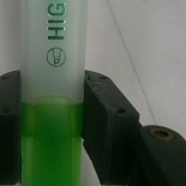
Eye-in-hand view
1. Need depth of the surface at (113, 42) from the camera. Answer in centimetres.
Around 15.6 centimetres.
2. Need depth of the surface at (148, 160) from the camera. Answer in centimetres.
Around 6.9 centimetres.
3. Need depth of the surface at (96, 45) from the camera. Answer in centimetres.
Around 15.4 centimetres.
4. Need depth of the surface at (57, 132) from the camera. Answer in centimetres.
Around 8.5 centimetres.
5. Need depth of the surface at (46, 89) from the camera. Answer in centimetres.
Around 8.4 centimetres.
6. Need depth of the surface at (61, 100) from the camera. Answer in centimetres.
Around 8.4 centimetres.
